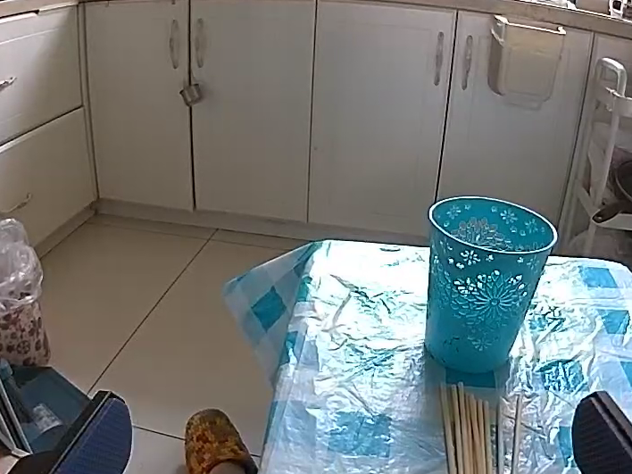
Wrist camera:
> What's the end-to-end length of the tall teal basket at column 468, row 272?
approximately 197 millimeters
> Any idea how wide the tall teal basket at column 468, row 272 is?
approximately 112 millimeters
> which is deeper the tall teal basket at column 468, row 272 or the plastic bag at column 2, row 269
the plastic bag
